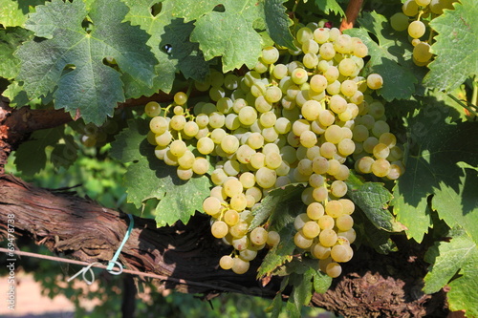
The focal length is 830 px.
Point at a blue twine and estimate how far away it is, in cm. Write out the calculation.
Position in the image: (111, 262)
Edge pixels: (86, 283), (134, 220)
Span in the image = √((134 − 86)² + (283 − 220)²) = 79 px
True span ≈ 7.1 cm
Depth = focal length × true span / span in the image = 830 × 7.1 / 79 = 74.6 cm
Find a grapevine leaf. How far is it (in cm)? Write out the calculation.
Position in the image: (157, 178)
Edge pixels: (118, 135), (190, 216)
Span in the image = √((190 − 118)² + (216 − 135)²) = 108 px
True span ≈ 9.2 cm
Depth = focal length × true span / span in the image = 830 × 9.2 / 108 = 70.7 cm
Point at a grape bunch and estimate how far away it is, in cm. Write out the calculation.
Position in the image: (283, 144)
Edge pixels: (203, 203), (380, 77)
Span in the image = √((380 − 203)² + (203 − 77)²) = 217 px
True span ≈ 17.6 cm
Depth = focal length × true span / span in the image = 830 × 17.6 / 217 = 67.3 cm
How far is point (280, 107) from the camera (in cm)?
68.2
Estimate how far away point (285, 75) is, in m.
0.675
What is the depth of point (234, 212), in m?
0.660
